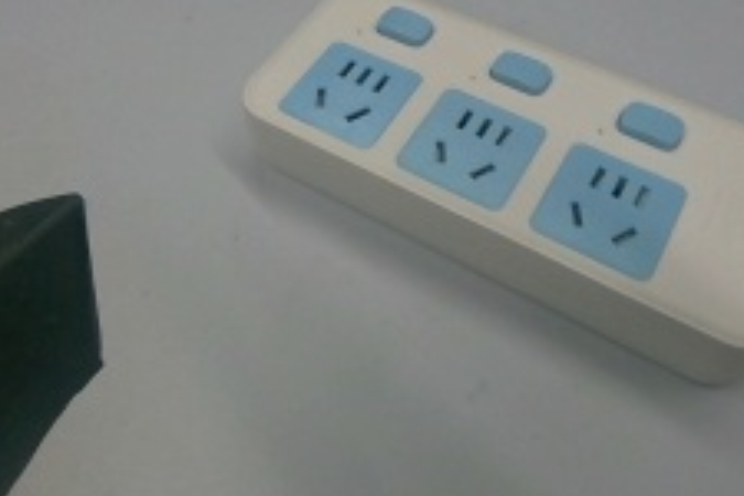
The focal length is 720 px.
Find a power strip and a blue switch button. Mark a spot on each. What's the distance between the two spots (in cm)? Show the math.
Power strip: at (629, 206), depth ≈ 19.6 cm
Blue switch button: at (649, 124), depth ≈ 20.9 cm
Offset in the image plane ≈ 2.6 cm
Depth offset = 20.9 − 19.6 = 1.3 cm
Total distance = √(offset in the image plane² + depth offset²) = √(2.6² + 1.3²) = 2.9 cm
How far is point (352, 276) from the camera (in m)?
0.218
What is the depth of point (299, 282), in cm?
21.8
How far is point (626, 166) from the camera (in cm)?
20.3
